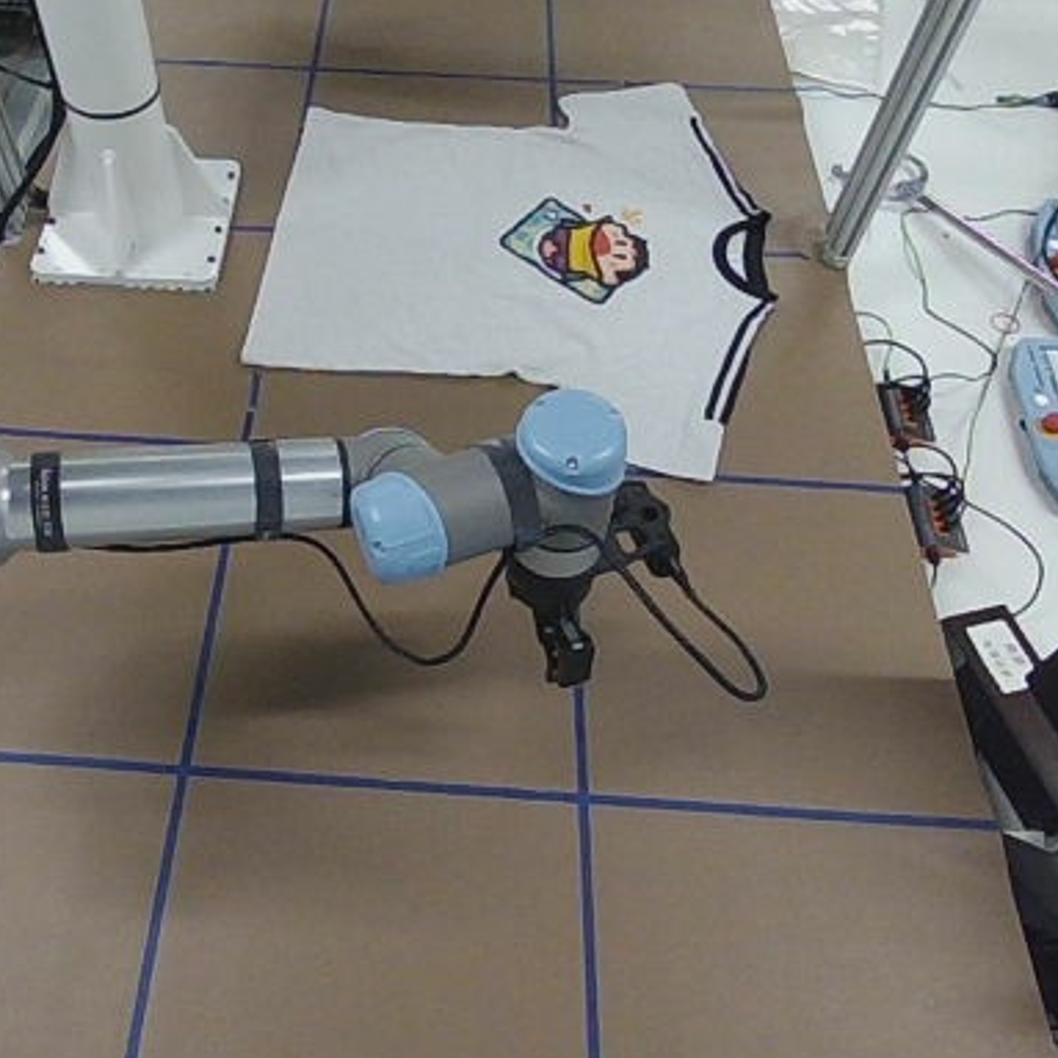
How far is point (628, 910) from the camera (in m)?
0.951
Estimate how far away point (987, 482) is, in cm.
135.7
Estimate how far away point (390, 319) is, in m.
1.376
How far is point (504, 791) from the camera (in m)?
1.012
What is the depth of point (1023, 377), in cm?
143.1
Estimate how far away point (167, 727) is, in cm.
105.2
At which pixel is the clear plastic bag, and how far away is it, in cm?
(841, 26), 197.1 cm
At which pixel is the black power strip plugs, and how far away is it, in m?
(937, 509), 1.292 m
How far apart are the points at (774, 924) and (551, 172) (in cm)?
108.0
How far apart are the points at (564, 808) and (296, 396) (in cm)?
59.9
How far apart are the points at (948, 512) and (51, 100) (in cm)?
124.9
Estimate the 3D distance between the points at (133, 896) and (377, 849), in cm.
23.2
